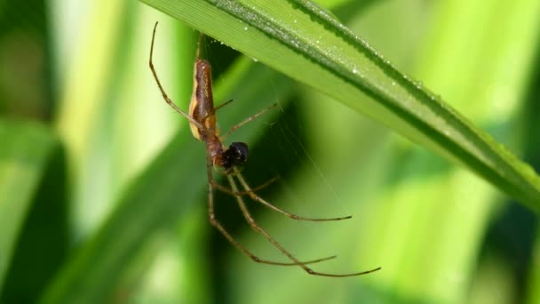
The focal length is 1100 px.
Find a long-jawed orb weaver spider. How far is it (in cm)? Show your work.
Position in the image: (231, 163)
Endpoints: (153, 31), (314, 275)
Span in pixels = √((314 − 153)² + (275 − 31)²) = 292 px
Physical span ≈ 2.4 cm
Depth = focal length × physical span ÷ span in pixels = 1100 × 2.4 ÷ 292 = 9.0 cm
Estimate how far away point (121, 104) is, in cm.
11.3
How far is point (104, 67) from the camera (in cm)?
11.7
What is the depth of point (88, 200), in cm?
11.3
